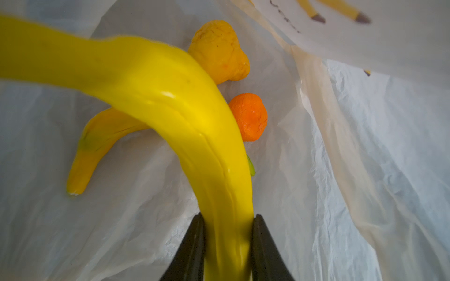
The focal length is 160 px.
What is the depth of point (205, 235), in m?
0.079
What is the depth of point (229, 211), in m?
0.074
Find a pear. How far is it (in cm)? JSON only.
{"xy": [219, 51], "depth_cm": 15.6}
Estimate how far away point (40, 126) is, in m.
0.133
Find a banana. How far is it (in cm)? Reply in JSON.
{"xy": [170, 102], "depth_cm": 5.2}
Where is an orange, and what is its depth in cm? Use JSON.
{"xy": [251, 116], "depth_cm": 17.9}
